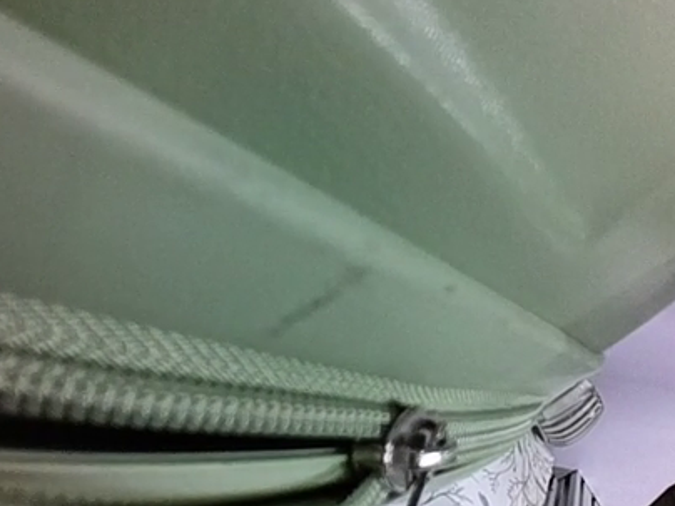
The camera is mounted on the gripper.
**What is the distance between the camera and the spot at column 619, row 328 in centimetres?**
~10.8 centimetres

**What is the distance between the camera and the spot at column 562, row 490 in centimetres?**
~56.2 centimetres

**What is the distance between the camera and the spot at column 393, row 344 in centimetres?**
~6.0 centimetres

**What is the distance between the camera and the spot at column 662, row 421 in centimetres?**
~60.6 centimetres

